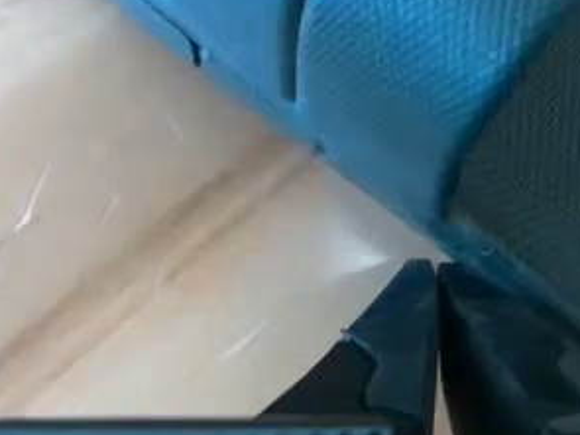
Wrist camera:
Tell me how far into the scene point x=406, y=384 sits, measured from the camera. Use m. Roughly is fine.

0.06 m

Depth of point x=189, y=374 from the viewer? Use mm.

104 mm

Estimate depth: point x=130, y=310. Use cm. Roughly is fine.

10 cm

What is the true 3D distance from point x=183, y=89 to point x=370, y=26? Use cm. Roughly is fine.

4 cm

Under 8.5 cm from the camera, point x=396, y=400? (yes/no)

yes

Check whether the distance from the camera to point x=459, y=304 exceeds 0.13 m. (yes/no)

no

